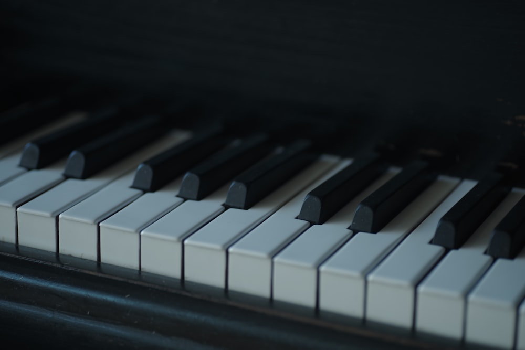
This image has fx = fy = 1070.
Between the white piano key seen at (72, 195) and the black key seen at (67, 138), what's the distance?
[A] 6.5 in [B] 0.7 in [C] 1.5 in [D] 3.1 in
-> D
